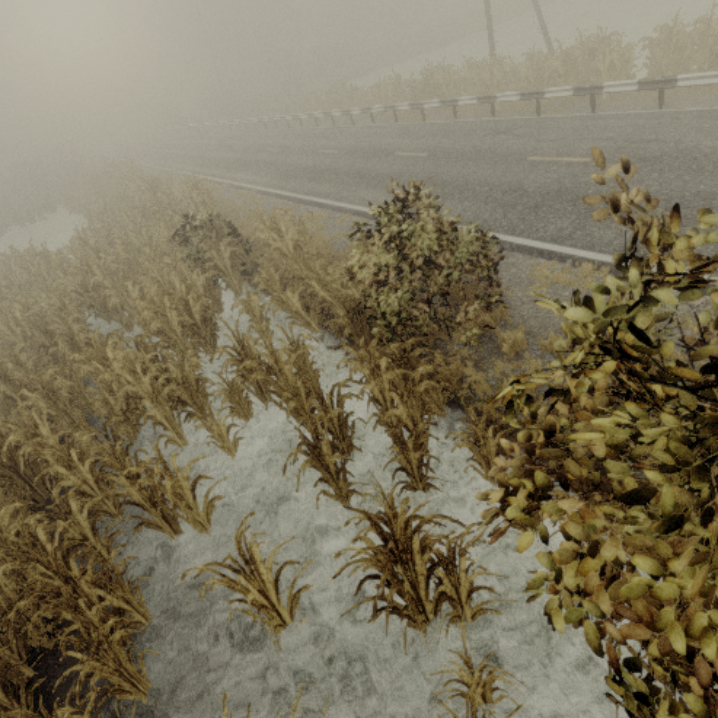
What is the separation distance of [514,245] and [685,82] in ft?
24.8

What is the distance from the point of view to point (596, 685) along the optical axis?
432 centimetres

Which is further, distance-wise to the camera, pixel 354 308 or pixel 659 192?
pixel 659 192

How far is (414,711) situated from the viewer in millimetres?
4513

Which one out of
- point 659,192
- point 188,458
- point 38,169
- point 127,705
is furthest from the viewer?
point 38,169

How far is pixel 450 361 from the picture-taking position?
7.53m

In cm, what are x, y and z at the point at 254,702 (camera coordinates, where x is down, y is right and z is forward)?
(343, -107, 490)

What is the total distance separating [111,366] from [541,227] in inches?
347

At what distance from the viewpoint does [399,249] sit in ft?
22.8

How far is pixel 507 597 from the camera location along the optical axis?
16.5ft

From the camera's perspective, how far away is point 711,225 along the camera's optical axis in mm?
2684

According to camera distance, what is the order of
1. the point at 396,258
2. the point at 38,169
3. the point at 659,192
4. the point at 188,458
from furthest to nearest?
the point at 38,169
the point at 659,192
the point at 188,458
the point at 396,258

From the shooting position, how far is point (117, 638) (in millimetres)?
4688

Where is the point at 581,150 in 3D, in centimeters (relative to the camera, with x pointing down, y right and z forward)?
(-534, 566, 1174)

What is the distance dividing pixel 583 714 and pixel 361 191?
13632 millimetres

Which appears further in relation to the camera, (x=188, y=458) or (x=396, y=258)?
(x=188, y=458)

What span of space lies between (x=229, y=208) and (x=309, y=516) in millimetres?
14673

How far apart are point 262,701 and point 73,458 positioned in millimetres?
3931

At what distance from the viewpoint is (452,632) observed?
16.2 feet

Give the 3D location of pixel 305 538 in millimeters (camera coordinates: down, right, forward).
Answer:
(2308, -718, 6222)

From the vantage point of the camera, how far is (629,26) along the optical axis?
85.7 feet

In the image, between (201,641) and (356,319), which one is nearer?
(201,641)
